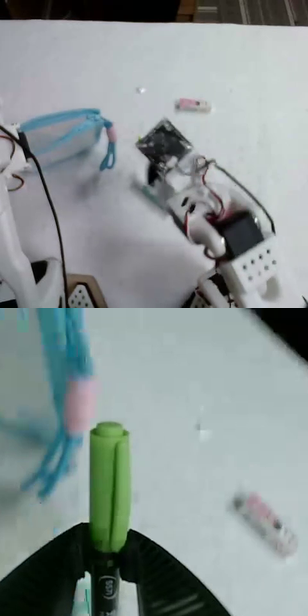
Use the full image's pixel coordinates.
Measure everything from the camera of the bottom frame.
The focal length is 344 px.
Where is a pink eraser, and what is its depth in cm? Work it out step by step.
Pixel: (264, 524)
Edge pixels: (237, 493), (295, 552)
Apparent size = sqrt((295 - 237)**2 + (552 - 493)**2) = 83 px
Physical size ~ 7.3 cm
Depth = focal length * physical size / apparent size = 344 * 7.3 / 83 = 30.3 cm
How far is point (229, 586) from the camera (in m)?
0.283
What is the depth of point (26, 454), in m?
0.279
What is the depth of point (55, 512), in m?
0.271
